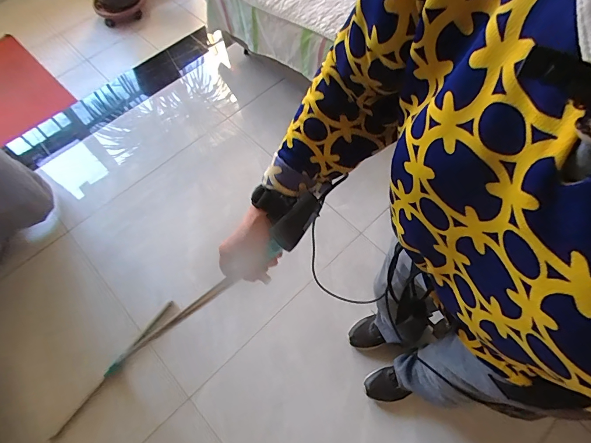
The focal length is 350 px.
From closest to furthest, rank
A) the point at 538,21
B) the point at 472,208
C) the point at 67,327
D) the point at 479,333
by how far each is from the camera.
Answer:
the point at 538,21, the point at 472,208, the point at 479,333, the point at 67,327

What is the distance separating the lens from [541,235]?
0.595ft

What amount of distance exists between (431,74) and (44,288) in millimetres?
1500

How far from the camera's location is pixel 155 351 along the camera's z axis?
1.178m

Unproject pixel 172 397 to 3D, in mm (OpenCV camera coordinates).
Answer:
(-388, 555, 1113)

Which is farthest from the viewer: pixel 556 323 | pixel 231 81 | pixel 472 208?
pixel 231 81

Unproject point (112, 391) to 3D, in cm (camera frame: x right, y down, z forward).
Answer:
(-58.6, 54.5, 113.0)

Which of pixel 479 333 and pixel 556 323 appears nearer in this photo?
pixel 556 323

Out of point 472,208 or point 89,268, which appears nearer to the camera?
point 472,208

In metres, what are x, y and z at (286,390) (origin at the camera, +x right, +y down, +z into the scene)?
(-0.029, 0.547, 1.147)

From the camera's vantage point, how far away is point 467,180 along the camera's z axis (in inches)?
8.62

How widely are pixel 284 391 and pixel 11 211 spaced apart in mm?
1164

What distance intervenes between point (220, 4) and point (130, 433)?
1638mm

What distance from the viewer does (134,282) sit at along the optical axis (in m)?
1.257

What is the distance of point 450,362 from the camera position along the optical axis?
0.638 m

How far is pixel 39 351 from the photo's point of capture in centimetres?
120.2

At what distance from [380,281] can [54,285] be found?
3.959ft

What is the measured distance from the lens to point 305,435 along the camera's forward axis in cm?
108.6

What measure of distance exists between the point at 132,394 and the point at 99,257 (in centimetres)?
49.4

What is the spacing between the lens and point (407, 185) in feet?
0.922

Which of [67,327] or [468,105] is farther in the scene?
[67,327]

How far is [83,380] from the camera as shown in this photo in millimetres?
1178

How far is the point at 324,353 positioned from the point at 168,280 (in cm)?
62.0
